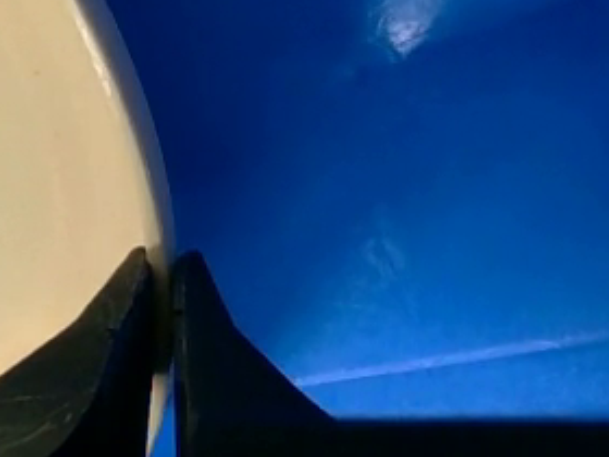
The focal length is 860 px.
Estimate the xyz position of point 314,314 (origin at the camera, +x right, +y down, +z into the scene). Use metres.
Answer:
(0.002, 0.020, 0.207)

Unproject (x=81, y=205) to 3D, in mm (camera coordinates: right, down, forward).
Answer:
(-43, -4, 162)

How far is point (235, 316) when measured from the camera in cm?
21.3

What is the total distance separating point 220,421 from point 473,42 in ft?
0.387

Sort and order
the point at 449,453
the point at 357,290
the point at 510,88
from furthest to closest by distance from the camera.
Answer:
the point at 357,290
the point at 510,88
the point at 449,453

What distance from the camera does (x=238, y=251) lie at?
208 mm

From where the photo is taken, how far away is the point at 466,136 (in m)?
0.181

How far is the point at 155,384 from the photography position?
13.7cm

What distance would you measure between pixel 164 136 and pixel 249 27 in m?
0.035

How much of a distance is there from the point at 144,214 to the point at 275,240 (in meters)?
0.063

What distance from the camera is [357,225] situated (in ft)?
0.642

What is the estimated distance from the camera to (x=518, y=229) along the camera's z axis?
7.27 inches

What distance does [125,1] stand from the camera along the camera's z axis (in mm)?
194

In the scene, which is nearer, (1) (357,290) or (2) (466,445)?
(2) (466,445)

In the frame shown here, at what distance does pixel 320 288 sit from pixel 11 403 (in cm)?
12.8

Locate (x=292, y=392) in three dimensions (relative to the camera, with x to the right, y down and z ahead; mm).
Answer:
(-1, 17, 89)

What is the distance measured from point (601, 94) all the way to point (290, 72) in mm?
63

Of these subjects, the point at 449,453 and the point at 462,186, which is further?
the point at 462,186

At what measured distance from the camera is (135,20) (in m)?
0.195

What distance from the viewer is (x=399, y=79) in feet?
0.594

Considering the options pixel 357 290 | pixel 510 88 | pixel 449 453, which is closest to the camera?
pixel 449 453

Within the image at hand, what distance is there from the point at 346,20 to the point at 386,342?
74 millimetres

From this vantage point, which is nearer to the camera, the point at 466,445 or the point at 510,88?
the point at 466,445
